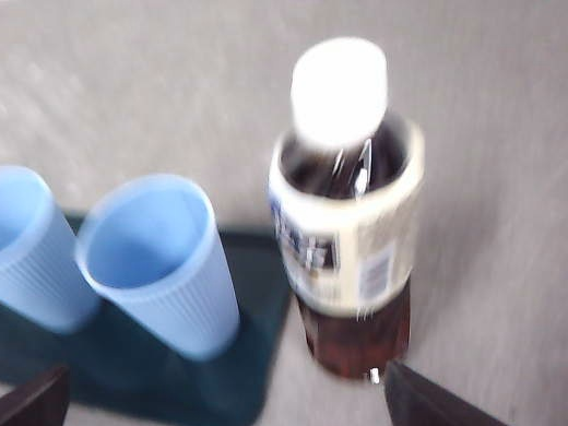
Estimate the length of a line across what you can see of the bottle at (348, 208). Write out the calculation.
Actual size ≈ 5.7 cm
Endpoints: (271, 202), (415, 214)
Size in the image = √((415 - 271)² + (214 - 202)²) = 144 px
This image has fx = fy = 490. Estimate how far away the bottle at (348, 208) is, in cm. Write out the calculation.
Depth = focal length × actual size / size in the image = 490 × 5.7 / 144 = 19.4 cm
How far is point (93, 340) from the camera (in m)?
0.38
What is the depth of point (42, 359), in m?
0.38
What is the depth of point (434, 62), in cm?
45.9
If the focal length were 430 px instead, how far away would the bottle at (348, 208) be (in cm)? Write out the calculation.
Depth = focal length × actual size / size in the image = 430 × 5.7 / 144 = 17.0 cm
